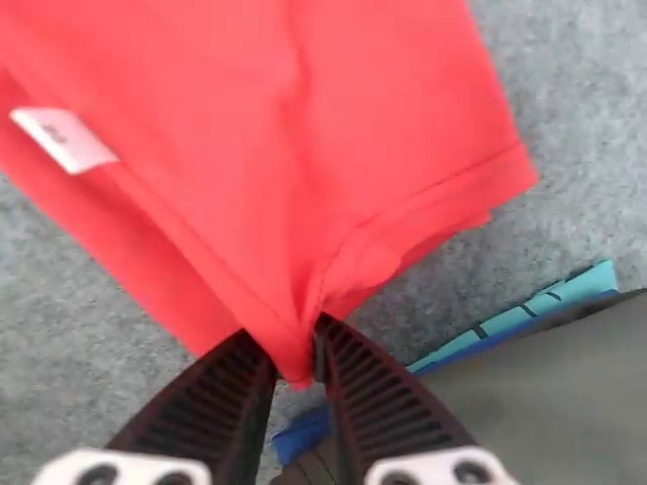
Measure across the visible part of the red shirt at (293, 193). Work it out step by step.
Real size ~ 17.6 cm
Opposite edges: (25, 193), (519, 193)
Size in the image = 519 - 25 = 494 px
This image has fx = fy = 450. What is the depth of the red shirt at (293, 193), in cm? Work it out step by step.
Distance from the camera = focal length * real size / size in the image = 450 * 17.6 / 494 = 16.0 cm
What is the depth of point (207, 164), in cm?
14.9
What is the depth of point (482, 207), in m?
0.181
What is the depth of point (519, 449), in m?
0.170
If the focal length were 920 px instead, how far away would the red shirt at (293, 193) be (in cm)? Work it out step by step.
Distance from the camera = focal length * real size / size in the image = 920 * 17.6 / 494 = 32.8 cm
